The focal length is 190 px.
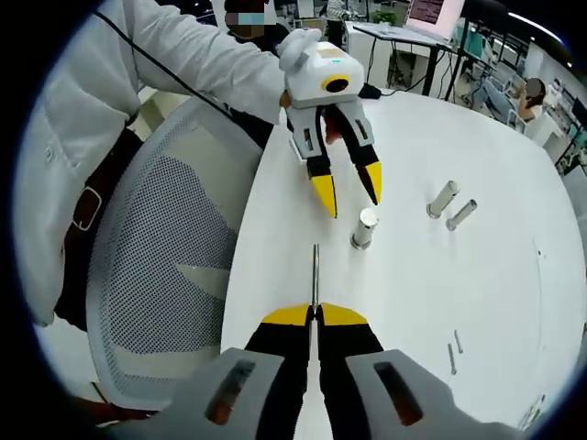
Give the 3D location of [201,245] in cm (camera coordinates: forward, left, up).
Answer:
(24.4, 14.8, -3.5)

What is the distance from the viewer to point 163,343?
15.2 centimetres

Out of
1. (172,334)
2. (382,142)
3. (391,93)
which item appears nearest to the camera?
(172,334)

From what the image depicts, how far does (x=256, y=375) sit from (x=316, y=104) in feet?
0.730

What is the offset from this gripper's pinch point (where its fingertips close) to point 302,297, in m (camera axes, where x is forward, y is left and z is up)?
(0.086, 0.008, -0.027)

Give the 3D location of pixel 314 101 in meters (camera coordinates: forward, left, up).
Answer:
(0.174, -0.009, 0.124)

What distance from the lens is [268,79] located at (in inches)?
7.96

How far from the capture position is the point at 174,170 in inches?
8.24

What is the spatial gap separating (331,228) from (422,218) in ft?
0.434

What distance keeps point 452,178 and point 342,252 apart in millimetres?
245

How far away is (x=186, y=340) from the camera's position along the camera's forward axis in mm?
179

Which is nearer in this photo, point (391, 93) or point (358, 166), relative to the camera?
point (358, 166)

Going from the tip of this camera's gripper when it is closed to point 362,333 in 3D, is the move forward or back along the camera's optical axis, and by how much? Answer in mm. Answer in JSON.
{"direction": "back", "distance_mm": 53}

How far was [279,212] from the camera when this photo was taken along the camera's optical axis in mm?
268

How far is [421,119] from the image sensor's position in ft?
1.129

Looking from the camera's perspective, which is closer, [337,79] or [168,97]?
[337,79]

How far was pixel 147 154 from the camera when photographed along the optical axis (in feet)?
0.563

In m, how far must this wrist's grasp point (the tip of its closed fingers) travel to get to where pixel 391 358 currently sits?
0.082

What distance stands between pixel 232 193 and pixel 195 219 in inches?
3.08

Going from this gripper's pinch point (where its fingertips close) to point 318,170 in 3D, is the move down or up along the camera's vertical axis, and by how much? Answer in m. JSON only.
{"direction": "up", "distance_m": 0.115}

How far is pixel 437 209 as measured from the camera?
22.4 cm

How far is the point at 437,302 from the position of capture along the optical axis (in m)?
0.184

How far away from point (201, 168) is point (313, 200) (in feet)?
0.562

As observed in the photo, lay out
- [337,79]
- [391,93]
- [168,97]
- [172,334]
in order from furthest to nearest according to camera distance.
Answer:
[168,97] → [391,93] → [172,334] → [337,79]

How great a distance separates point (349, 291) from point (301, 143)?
0.173 m

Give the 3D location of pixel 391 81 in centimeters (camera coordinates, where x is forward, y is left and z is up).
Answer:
(169.6, -101.7, 166.6)

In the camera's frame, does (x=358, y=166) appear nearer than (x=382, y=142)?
Yes
